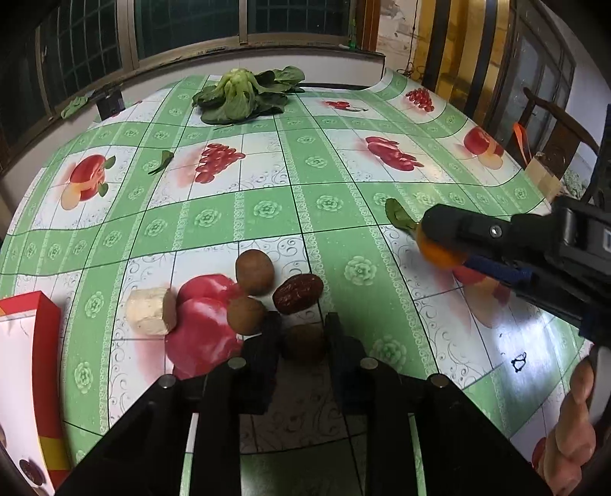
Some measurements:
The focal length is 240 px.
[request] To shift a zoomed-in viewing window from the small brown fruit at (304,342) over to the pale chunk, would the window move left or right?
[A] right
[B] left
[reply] B
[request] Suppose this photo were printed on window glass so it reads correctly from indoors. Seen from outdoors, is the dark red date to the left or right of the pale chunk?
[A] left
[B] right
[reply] A
